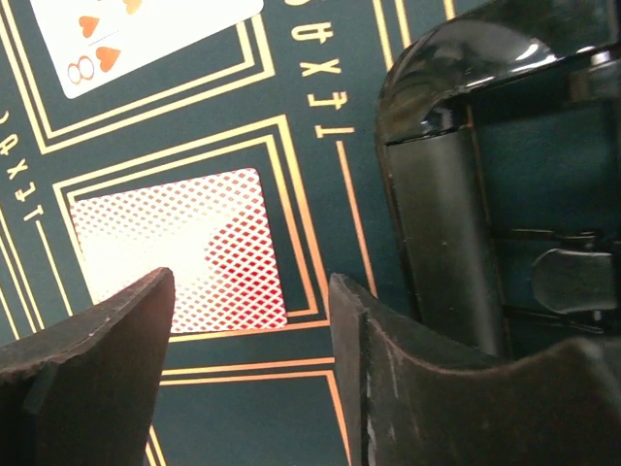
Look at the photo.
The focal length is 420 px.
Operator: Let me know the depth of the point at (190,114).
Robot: Maybe 5.8in.
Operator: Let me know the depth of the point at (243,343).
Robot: Maybe 6.6in.
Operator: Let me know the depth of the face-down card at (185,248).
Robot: Maybe 6.4in.
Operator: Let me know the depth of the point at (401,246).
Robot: Maybe 5.0in.
